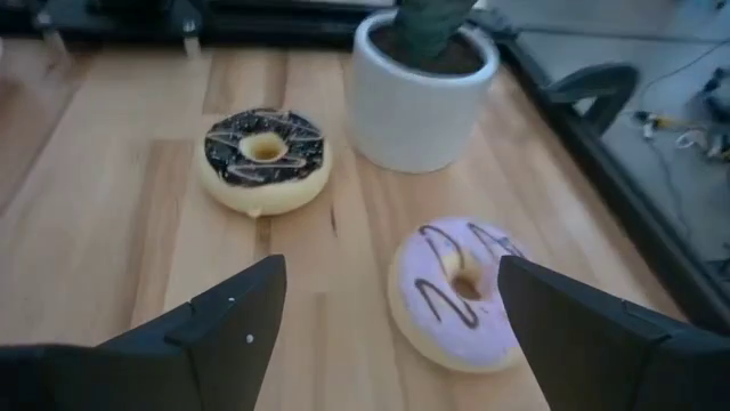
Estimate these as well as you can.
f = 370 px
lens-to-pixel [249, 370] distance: 0.080 m
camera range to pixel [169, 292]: 0.191 m
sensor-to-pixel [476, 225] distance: 0.209 m
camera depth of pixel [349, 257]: 0.219 m
